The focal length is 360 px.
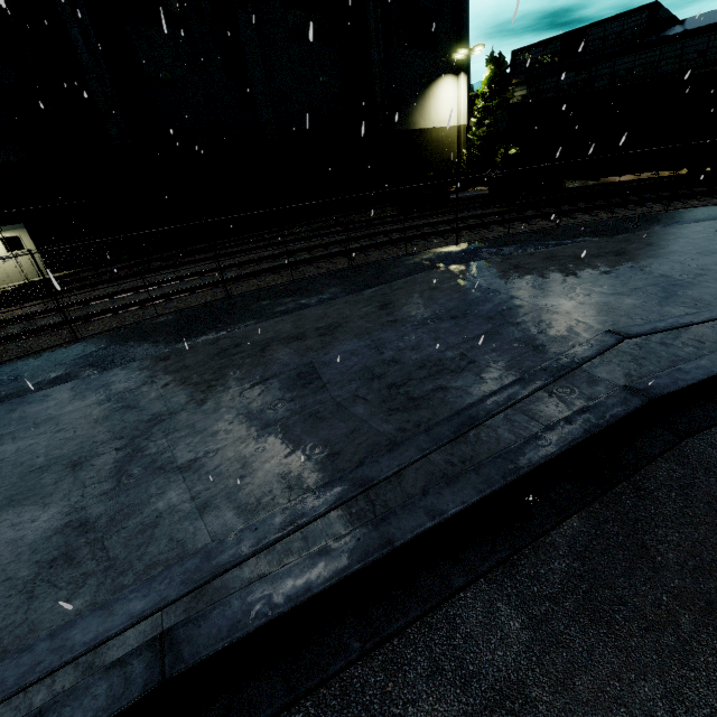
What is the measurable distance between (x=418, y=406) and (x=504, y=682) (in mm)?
2617

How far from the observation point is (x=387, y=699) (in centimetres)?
224

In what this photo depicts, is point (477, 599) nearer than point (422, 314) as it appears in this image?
Yes

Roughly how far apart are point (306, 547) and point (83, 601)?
1746 millimetres

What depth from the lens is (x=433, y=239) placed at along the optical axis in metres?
13.4

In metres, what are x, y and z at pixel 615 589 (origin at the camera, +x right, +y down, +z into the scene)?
(1.87, 1.69, 2.61)

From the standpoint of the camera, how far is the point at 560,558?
286 centimetres

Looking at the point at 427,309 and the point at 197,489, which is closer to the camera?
the point at 197,489

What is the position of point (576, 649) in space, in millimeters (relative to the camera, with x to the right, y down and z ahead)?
(1421, 1896, 2338)

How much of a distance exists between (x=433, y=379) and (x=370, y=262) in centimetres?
794

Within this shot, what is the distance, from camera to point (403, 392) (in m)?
4.71

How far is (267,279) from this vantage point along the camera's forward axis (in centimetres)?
1132

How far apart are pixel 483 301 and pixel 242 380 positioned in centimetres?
481

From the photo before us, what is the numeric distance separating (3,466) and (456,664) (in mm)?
5479

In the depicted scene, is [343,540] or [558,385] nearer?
[343,540]

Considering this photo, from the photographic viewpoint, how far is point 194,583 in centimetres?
277

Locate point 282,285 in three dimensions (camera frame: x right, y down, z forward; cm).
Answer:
(-230, -224, 1092)

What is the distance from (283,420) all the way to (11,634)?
2770mm

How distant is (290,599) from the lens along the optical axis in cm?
257

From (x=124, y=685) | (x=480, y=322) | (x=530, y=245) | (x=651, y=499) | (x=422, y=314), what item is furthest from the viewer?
(x=530, y=245)

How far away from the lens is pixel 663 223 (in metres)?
11.6

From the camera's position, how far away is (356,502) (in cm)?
328

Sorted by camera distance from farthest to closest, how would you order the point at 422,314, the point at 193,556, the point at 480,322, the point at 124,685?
the point at 422,314 → the point at 480,322 → the point at 193,556 → the point at 124,685
